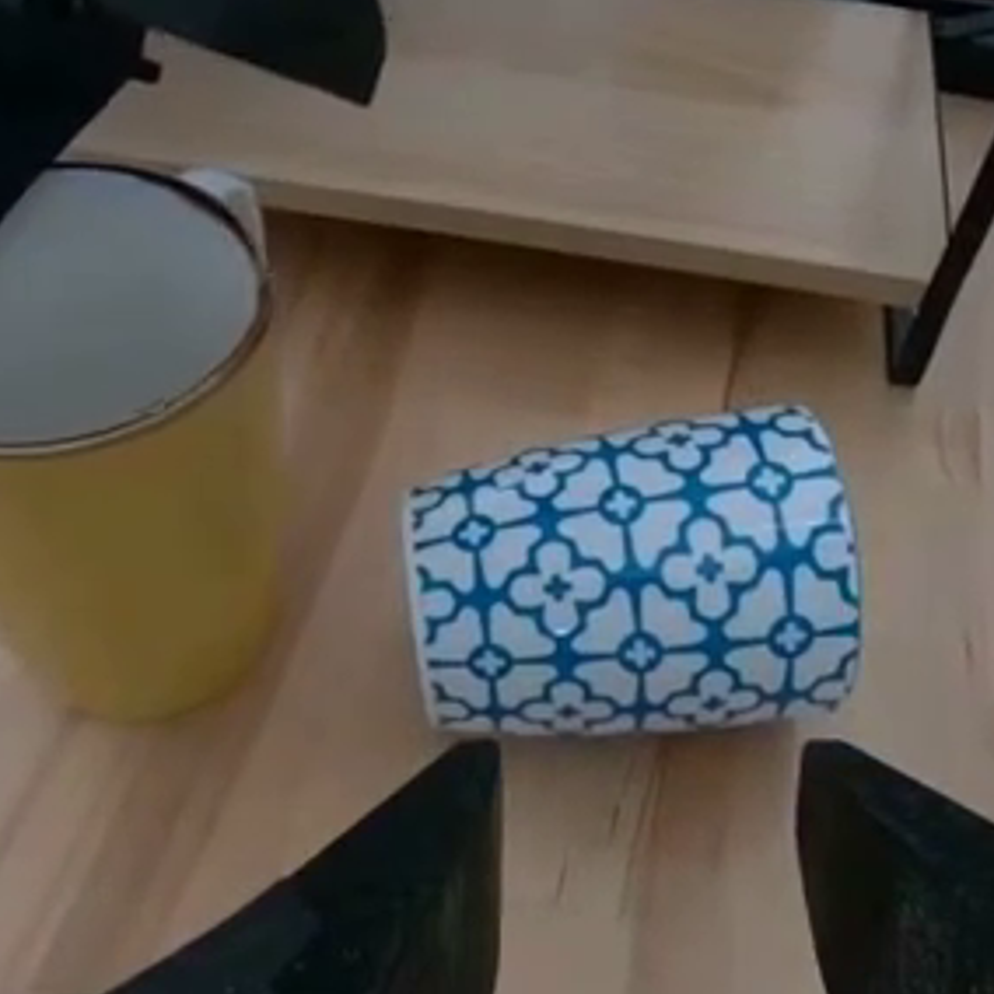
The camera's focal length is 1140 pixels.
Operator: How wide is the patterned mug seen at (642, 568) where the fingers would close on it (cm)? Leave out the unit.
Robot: 7.6
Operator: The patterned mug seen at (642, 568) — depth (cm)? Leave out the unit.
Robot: 26.5
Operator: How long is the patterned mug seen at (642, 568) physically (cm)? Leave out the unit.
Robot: 10.7
